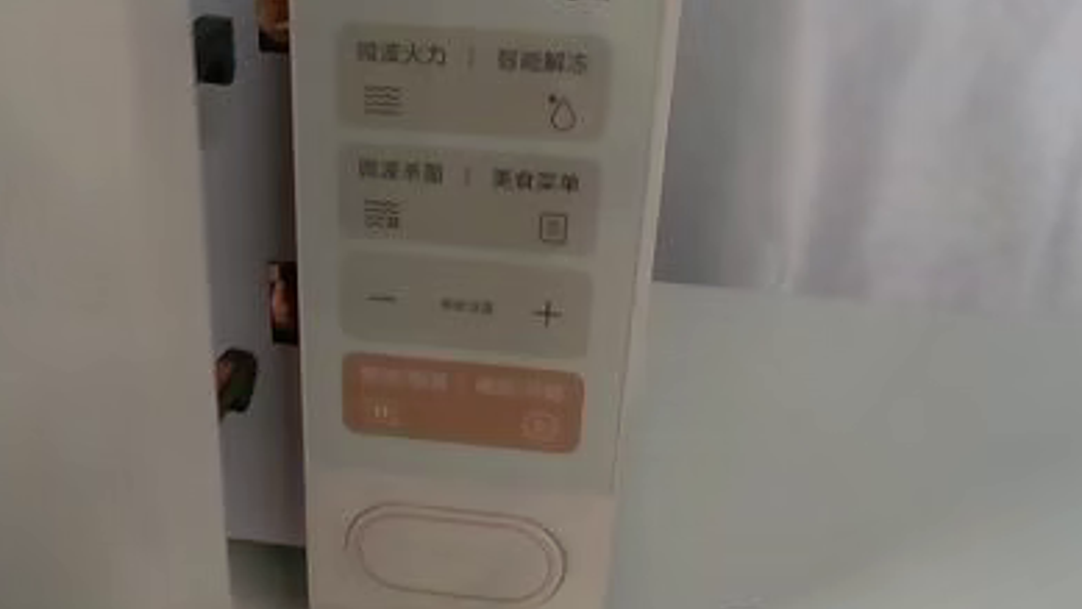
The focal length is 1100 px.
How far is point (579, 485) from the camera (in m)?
0.272
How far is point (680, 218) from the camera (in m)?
0.616
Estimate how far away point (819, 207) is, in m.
0.602
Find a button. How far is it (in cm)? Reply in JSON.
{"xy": [418, 549], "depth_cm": 28.8}
